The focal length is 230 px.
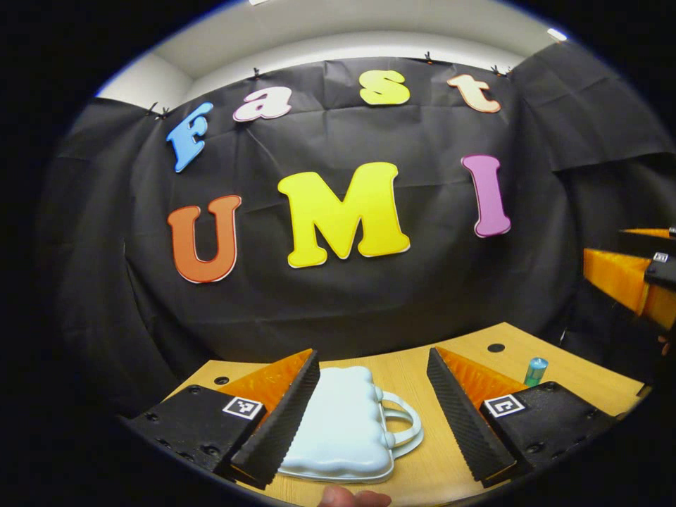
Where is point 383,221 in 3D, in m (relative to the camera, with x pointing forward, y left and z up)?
(0.562, -0.116, 0.094)

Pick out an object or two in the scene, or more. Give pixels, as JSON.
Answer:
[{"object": "small pale blue suitcase", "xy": [343, 422]}]

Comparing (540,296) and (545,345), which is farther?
(540,296)

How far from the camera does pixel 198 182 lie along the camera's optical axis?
0.59 meters

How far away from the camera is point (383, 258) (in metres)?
0.57

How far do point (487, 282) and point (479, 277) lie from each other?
3.6cm

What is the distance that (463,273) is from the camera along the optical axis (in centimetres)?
55.9

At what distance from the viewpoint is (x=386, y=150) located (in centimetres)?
56.0

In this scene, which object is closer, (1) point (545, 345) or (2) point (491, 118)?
(1) point (545, 345)

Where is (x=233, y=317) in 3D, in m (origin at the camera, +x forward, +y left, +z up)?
(0.595, 0.321, -0.212)

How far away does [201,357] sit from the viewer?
24.23 inches

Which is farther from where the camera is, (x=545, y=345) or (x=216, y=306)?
(x=216, y=306)

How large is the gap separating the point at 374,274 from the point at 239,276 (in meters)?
0.38

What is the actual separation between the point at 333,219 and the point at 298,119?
392 mm

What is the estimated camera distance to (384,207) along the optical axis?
22.05 inches

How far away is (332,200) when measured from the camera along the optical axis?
567 millimetres

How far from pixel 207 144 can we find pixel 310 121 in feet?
1.22

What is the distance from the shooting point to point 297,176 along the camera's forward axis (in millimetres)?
569
